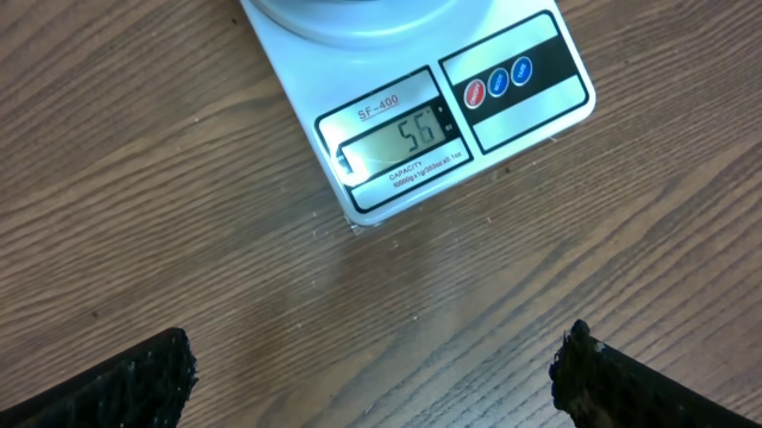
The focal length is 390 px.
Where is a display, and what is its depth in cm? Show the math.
Position in the image: (379, 150)
Endpoints: (343, 168), (437, 122)
Size in pixels = √((437 − 343)² + (168 − 122)²) = 105 px
True size ≈ 5.5 cm
Depth = focal length × true size ÷ size in pixels = 390 × 5.5 ÷ 105 = 20.4 cm
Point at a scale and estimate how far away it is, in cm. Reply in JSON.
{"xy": [432, 83], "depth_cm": 20.4}
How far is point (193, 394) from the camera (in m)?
0.208
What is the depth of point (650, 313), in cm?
21.5
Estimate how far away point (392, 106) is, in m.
0.203
